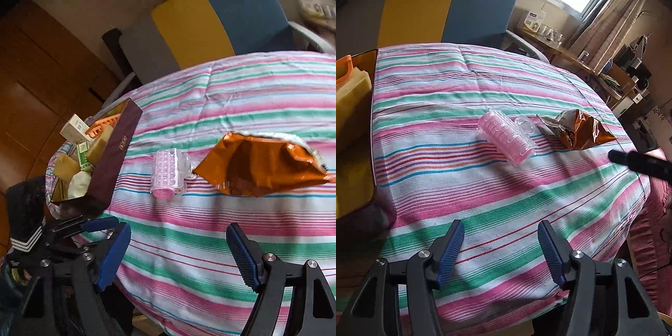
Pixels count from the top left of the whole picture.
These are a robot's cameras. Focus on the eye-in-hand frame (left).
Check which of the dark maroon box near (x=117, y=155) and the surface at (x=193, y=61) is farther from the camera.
the surface at (x=193, y=61)
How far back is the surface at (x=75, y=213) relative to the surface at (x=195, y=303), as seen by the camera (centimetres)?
about 23.5 centimetres
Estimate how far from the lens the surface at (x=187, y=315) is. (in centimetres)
about 10.6 centimetres
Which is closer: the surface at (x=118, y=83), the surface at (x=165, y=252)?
the surface at (x=165, y=252)
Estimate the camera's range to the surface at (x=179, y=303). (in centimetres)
about 11.8 centimetres
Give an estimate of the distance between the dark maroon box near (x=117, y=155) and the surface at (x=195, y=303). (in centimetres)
about 28.1 centimetres
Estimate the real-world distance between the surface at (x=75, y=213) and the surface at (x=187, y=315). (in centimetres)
about 35.0 centimetres
